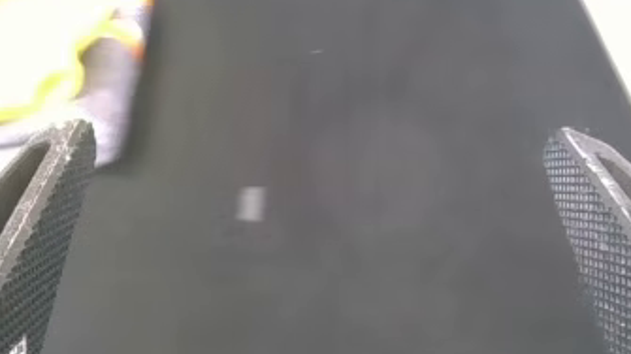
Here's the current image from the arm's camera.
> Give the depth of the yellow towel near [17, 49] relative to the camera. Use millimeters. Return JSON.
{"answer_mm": 463}
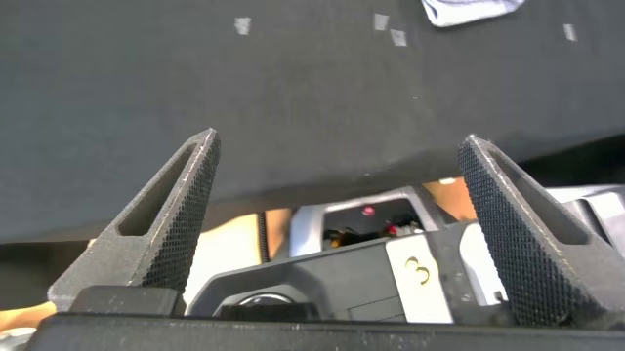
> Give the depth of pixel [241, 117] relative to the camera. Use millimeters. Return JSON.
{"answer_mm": 409}
